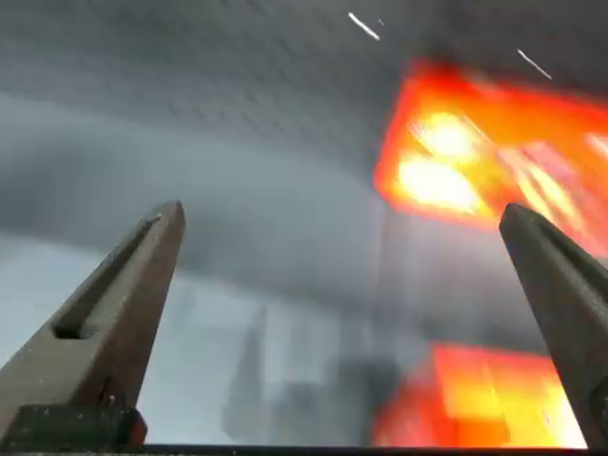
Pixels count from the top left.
Measure the straight-line distance from the surface at (588, 295) to the surface at (25, 185). [centimetres] A rough figure will do.
They're about 40cm apart.
Looking at this photo, is the surface at (15, 46) or the surface at (266, 424) farther from where the picture was taken?
The surface at (15, 46), I'd say.
Estimate how far from the lens the surface at (25, 185) is. [centimetres] A rough figure will do.
The camera is 35cm from the surface at (25, 185).
